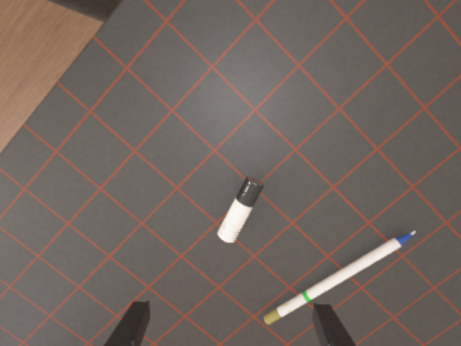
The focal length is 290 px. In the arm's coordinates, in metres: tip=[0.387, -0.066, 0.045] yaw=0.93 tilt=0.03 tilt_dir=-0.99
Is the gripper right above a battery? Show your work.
Battery: at (240, 208)
Going straight down, the gripper lands at: (233, 228)
Error right in the picture ≈ 0.004 m
Error up in the picture ≈ 0.016 m
Picture right, in the arm's axes = (cos(yaw), sin(yaw)) = (cos(0.93), sin(0.93)) = (0.598, 0.802)
Picture up, in the arm's axes = (-sin(yaw), cos(yaw)) = (-0.802, 0.598)
Move = error right × picture right + error up × picture up = 0.004 × (0.598, 0.802) + 0.016 × (-0.802, 0.598) = (-0.010, 0.013) m
Target = tip + move = (0.387, -0.066) + (-0.010, 0.013) = (0.377, -0.053) m
Distance to move = √((-0.010)² + 0.013²) = 0.016 m
Lined up (within 0.02 m)? 0.016 < 0.02, so yes
